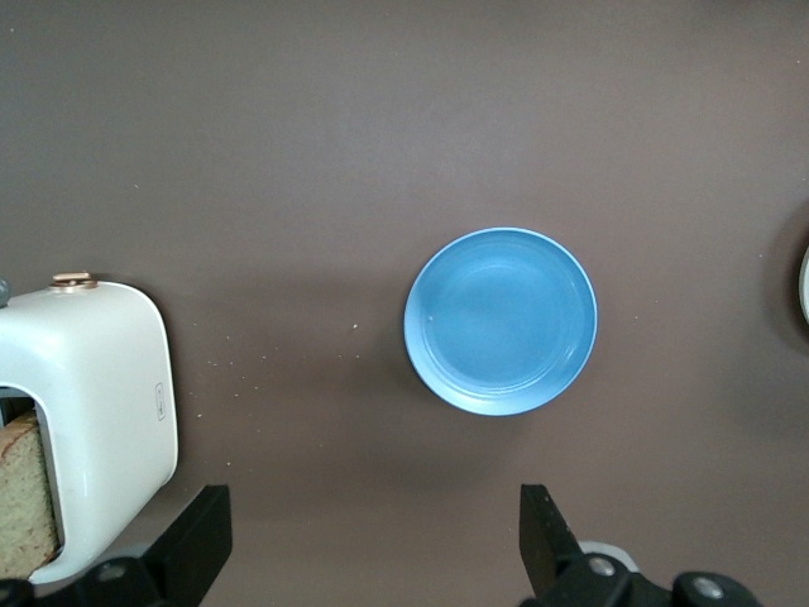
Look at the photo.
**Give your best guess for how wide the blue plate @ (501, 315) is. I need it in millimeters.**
Roughly 197 millimeters.

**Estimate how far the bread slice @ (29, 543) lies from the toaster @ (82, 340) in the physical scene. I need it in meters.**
Roughly 0.158 meters.

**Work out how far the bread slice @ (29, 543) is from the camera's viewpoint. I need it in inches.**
Roughly 14.6 inches.

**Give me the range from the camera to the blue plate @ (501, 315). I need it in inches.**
Roughly 20.4 inches.

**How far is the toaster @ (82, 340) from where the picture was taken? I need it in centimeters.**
Roughly 38.0 centimeters.

